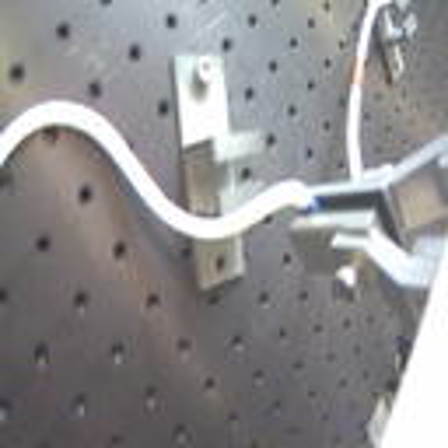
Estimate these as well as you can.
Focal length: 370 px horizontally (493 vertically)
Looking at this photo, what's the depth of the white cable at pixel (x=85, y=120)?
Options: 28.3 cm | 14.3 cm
14.3 cm
